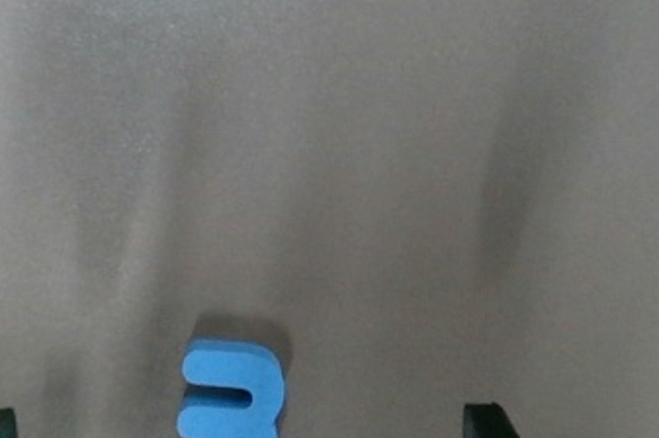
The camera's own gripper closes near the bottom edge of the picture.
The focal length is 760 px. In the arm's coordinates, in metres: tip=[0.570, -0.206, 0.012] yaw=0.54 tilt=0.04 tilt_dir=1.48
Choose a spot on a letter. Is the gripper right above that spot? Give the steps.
Letter: pixel (233, 423)
Where the gripper would land: (243, 396)
Gap right in the image ≈ -0.002 m
Gap up in the image ≈ -0.006 m
Image right, in the arm's axes = (cos(yaw), sin(yaw)) = (cos(0.54), sin(0.54)) = (0.858, 0.514)
Image up, in the arm's axes = (-sin(yaw), cos(yaw)) = (-0.514, 0.858)
Move = gap right · image right + gap up · image up = -0.002 · (0.858, 0.514) + (-0.006) · (-0.514, 0.858) = (0.001, -0.006) m
New position = tip + move = (0.570, -0.206) + (0.001, -0.006) = (0.571, -0.212) m
Distance to move = √(0.001² + (-0.006)²) = 0.006 m
Lined up (within 0.02 m)? 0.006 < 0.02, so yes
